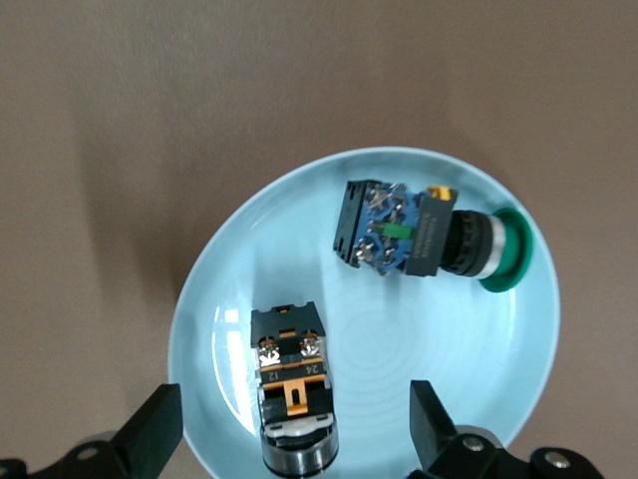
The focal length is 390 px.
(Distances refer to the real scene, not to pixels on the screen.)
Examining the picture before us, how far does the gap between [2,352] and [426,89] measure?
21.7 centimetres

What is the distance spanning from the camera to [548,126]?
0.623 feet

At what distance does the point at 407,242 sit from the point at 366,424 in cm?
11.0

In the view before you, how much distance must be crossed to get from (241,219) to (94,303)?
0.076 m

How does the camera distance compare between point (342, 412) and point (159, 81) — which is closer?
point (159, 81)

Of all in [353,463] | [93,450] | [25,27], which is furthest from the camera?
[353,463]

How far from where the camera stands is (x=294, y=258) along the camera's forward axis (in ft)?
0.580

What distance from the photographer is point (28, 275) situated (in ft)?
0.519

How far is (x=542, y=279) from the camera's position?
7.34 inches

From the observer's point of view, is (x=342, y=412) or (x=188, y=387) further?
(x=342, y=412)

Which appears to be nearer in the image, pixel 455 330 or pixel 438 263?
pixel 438 263

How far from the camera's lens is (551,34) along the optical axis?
0.591 ft

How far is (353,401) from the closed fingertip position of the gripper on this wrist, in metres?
0.049

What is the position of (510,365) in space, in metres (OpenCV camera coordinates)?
(0.102, 0.066, 0.208)

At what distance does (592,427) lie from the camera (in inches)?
9.46

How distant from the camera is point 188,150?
16.0 cm

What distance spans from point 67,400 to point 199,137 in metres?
0.132

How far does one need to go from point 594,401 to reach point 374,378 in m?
0.148

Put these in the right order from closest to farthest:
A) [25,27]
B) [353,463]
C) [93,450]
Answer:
[93,450] < [25,27] < [353,463]

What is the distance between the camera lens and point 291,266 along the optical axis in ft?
0.581

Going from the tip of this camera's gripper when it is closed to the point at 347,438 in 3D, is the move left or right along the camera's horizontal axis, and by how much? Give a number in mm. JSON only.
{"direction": "right", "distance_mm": 24}

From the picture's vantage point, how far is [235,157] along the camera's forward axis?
0.540 feet

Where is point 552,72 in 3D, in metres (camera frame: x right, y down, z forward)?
(0.111, -0.082, 0.184)

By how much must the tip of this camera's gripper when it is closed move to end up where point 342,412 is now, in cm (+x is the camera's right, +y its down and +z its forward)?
(2.1, 2.6, 3.6)

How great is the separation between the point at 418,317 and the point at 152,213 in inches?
5.32

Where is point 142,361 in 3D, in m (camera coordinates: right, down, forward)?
(-0.082, 0.054, 0.176)

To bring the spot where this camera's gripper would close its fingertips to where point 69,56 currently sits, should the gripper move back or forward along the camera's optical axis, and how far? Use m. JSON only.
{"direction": "back", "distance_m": 0.019}
